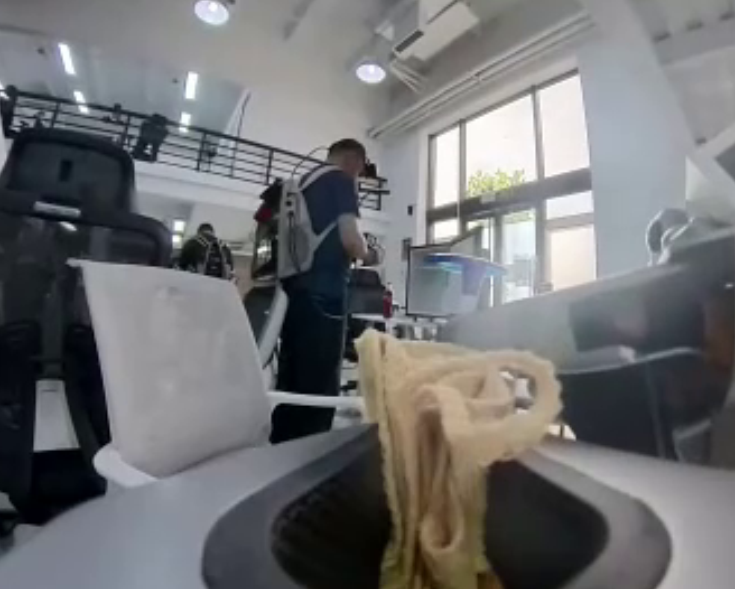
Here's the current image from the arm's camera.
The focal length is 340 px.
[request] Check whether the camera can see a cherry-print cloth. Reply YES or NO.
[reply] NO
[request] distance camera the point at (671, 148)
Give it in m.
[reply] 2.53
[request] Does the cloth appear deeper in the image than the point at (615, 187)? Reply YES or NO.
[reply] NO
